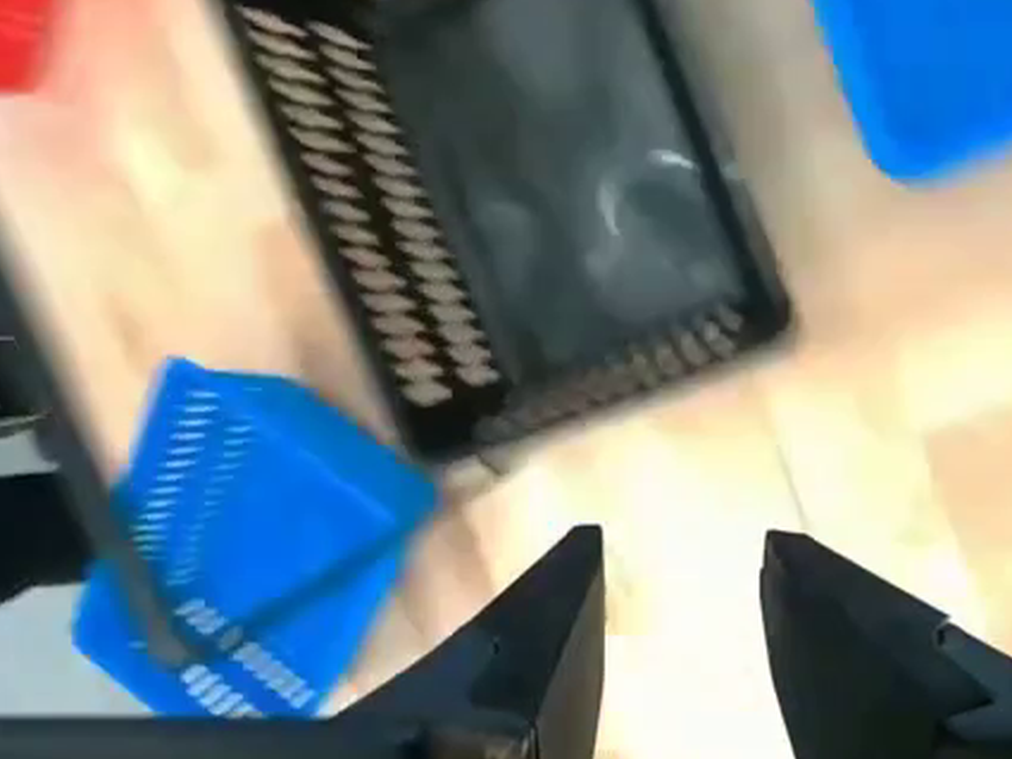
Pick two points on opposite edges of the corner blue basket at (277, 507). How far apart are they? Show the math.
Physical span ≈ 10.9 cm
Edges: (121, 507), (376, 607)
Apparent span = √((376 - 121)² + (607 - 507)²) = 274 px
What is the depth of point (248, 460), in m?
0.344
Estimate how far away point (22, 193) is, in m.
0.361
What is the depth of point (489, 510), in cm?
32.2
